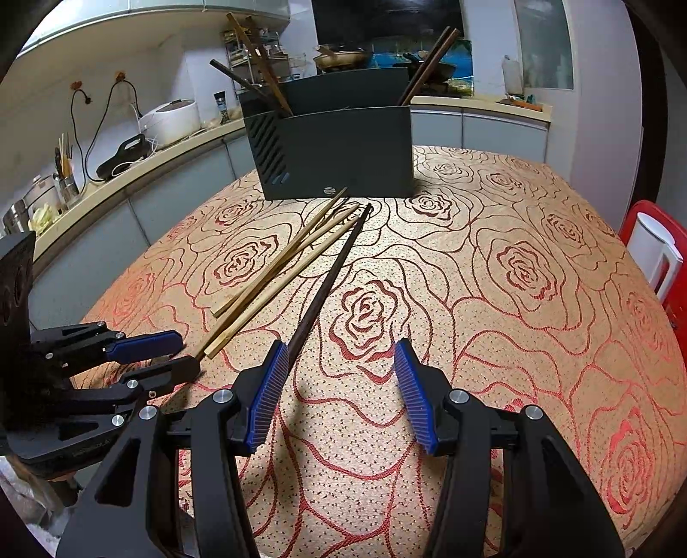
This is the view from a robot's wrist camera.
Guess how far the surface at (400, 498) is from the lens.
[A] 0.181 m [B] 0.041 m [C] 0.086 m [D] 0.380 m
[C]
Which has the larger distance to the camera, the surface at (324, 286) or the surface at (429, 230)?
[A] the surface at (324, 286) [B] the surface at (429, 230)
[B]
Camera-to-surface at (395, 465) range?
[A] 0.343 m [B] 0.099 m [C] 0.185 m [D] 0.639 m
[B]
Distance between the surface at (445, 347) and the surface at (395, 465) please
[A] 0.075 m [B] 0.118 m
[A]
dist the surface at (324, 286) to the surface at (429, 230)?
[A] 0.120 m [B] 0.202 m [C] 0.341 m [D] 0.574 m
[A]
